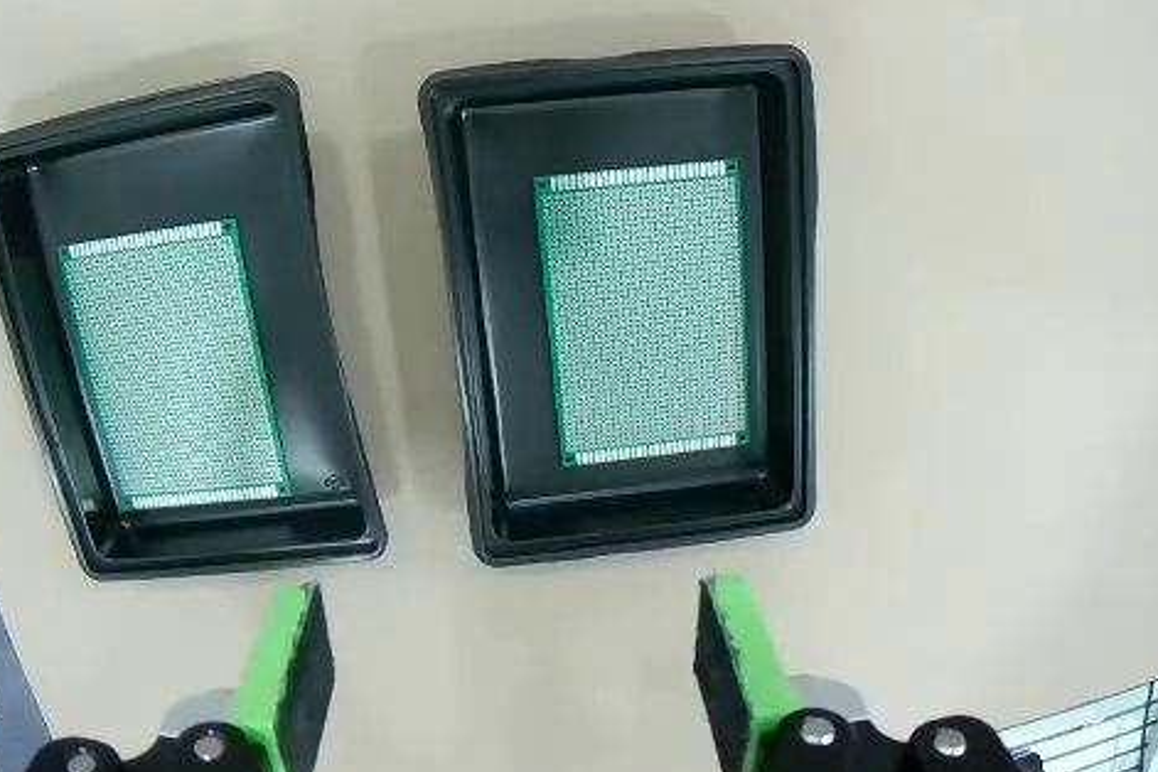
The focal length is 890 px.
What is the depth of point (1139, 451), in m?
0.378
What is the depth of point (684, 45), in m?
0.319
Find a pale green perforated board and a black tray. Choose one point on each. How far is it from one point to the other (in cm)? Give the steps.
Pale green perforated board: pixel (156, 296), depth ≈ 33.6 cm
Black tray: pixel (505, 124), depth ≈ 32.3 cm
Offset across the image ≈ 15.4 cm
Depth offset = 33.6 - 32.3 = 1.3 cm
Straight-line distance = √(offset across the image² + depth offset²) = √(15.4² + 1.3²) = 15.5 cm
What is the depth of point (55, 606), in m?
0.381
